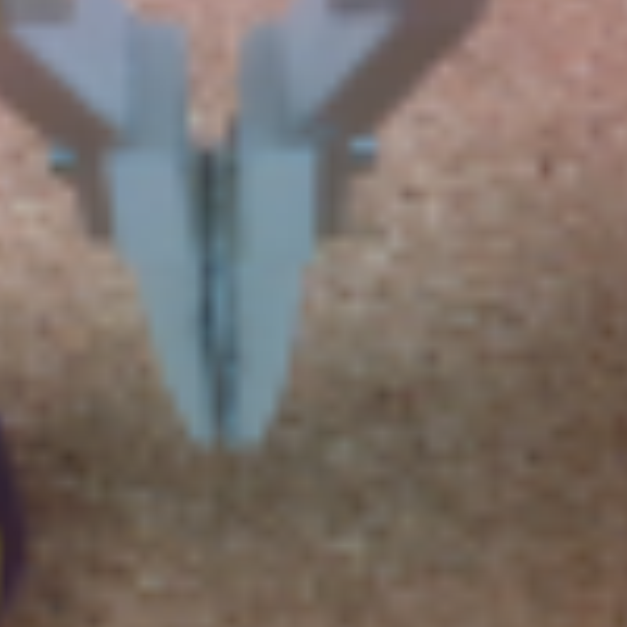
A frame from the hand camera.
1. Report the depth value at the surface at (x=56, y=420). Answer in millimeters.
202 mm
2. Estimate the camera's range to the surface at (x=244, y=520). Answer in millimeters.
192 mm
3. Find the distance between the surface at (x=31, y=520) and the camera. Answer in millimeters.
190 mm
